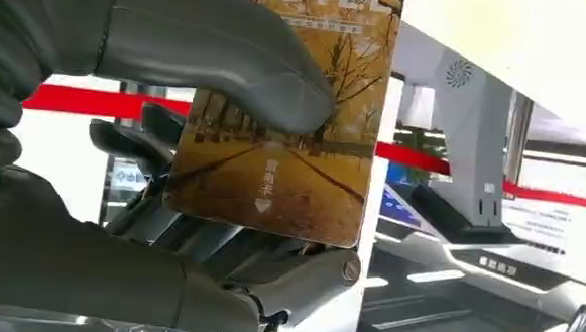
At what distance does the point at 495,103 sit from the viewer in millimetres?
1382

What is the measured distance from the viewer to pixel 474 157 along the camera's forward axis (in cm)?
135.7

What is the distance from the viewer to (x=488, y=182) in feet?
4.560

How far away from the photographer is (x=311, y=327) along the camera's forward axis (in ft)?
11.802
